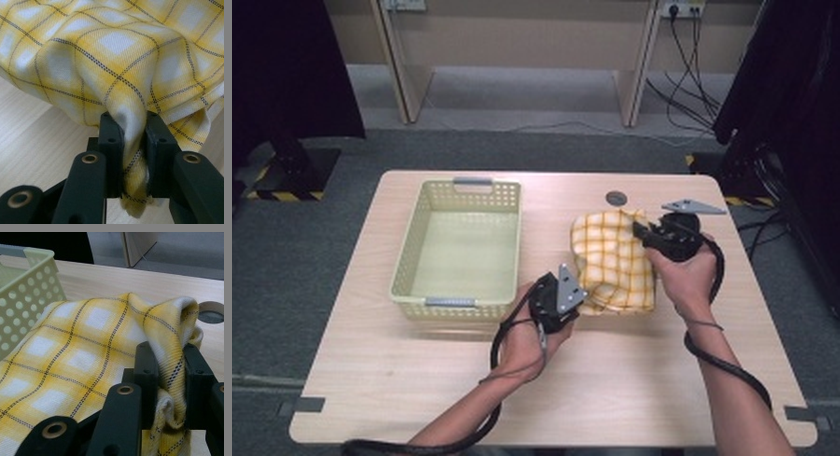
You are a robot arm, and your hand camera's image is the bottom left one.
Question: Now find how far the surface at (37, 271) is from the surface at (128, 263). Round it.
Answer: 5 ft

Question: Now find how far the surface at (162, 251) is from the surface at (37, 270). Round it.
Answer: 6 ft

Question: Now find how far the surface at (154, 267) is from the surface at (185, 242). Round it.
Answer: 2 ft

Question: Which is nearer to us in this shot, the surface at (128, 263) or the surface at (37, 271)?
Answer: the surface at (37, 271)

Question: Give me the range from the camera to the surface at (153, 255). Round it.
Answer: 6 ft

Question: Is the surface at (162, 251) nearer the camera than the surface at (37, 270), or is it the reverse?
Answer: the surface at (37, 270)

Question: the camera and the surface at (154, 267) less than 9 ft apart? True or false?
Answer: true

